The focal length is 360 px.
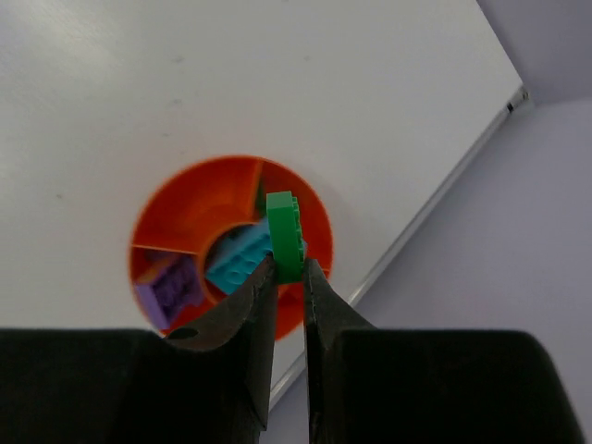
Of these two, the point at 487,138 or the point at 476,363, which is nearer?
the point at 476,363

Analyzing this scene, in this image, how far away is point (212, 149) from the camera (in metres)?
0.33

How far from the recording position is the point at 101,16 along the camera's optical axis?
0.933ft

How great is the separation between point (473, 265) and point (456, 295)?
0.04m

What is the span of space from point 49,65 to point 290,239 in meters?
0.27

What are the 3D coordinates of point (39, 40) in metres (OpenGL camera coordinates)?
(-0.201, 0.136, -0.273)

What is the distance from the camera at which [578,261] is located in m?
0.30

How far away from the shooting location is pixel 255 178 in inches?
10.06

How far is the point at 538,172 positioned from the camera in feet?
1.28

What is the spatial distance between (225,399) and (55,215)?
30.5cm

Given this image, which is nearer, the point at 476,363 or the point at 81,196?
the point at 476,363

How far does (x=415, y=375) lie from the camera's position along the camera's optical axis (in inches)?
1.25

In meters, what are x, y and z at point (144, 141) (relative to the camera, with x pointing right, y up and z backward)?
(-0.136, 0.067, -0.310)

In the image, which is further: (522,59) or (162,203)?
(522,59)

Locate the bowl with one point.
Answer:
(185, 208)

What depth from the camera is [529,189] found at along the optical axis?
0.38 metres

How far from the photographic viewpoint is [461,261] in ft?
1.26

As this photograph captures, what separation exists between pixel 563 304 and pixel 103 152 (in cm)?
39.0
